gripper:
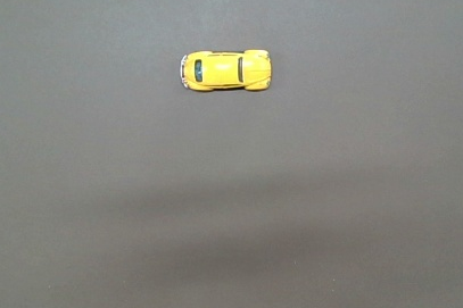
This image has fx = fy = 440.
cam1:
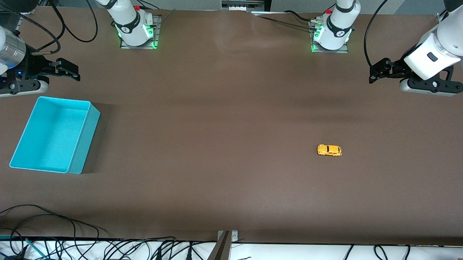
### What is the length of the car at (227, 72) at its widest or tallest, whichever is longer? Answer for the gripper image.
10.9 cm

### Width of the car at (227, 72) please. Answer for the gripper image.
4.4 cm

